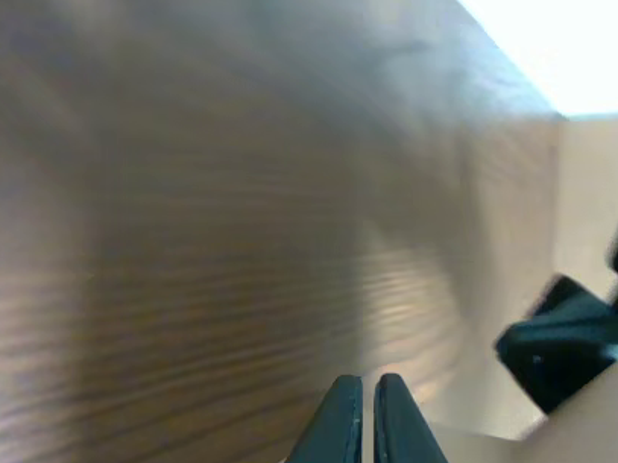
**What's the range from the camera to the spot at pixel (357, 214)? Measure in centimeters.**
I'd say 30.7 cm.

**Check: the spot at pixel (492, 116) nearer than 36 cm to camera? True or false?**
false

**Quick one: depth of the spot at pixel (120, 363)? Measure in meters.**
I'd say 0.181 m.

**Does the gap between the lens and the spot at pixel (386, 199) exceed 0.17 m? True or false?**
true

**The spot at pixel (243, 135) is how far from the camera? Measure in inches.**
The camera is 8.8 in from the spot at pixel (243, 135).

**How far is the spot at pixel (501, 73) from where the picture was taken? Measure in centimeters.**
I'd say 56.5 cm.

